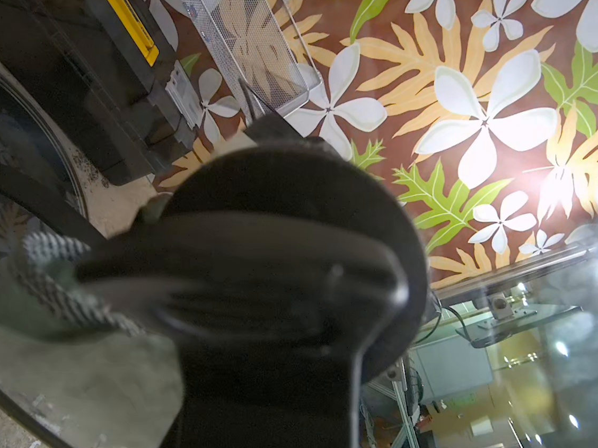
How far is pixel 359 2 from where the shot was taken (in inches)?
26.45

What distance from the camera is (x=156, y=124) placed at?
21.93 inches

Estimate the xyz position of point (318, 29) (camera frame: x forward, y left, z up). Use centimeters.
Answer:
(68.9, -3.4, 35.3)

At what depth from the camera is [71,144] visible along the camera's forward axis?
56.2cm

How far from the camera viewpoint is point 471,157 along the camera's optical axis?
2.612 ft

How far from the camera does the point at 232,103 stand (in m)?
0.75

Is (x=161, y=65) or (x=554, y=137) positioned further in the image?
(x=554, y=137)

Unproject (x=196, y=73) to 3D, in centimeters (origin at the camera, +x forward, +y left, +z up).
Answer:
(71.8, 21.7, 29.5)

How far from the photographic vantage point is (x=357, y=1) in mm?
672

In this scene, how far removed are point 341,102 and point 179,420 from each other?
73.4cm

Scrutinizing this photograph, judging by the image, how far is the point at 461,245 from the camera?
2.911 ft

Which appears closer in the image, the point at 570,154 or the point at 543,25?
the point at 543,25

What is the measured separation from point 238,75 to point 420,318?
0.59m

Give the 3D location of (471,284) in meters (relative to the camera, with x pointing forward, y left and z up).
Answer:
(0.917, -0.410, -0.136)

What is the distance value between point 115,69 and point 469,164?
70.8cm

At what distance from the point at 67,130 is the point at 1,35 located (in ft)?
0.48

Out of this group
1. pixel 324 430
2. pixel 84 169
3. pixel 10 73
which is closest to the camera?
pixel 324 430

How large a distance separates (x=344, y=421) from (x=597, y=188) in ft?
3.23

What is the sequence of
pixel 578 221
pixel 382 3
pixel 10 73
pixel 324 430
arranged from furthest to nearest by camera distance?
pixel 578 221 > pixel 382 3 > pixel 10 73 > pixel 324 430

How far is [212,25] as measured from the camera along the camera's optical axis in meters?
0.56

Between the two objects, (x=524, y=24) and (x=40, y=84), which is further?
(x=524, y=24)

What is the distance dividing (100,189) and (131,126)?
12.8 centimetres

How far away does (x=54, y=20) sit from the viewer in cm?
44.7
